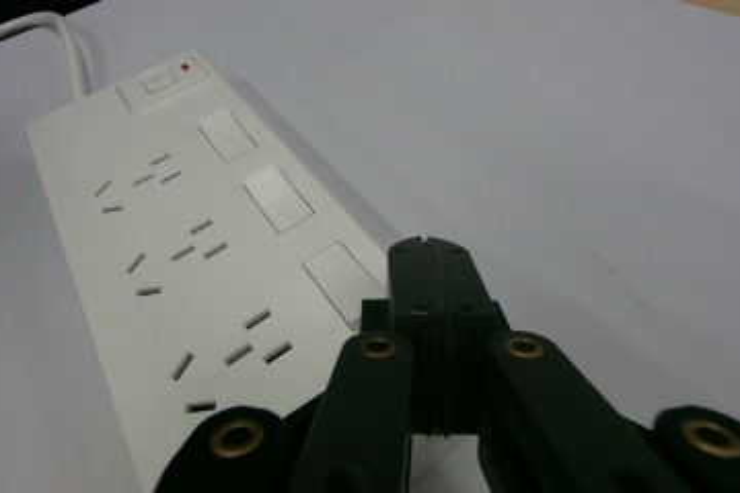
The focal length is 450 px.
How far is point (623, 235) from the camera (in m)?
0.159
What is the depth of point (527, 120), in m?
0.199
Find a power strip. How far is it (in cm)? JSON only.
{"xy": [227, 263], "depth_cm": 13.9}
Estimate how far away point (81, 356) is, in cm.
15.4
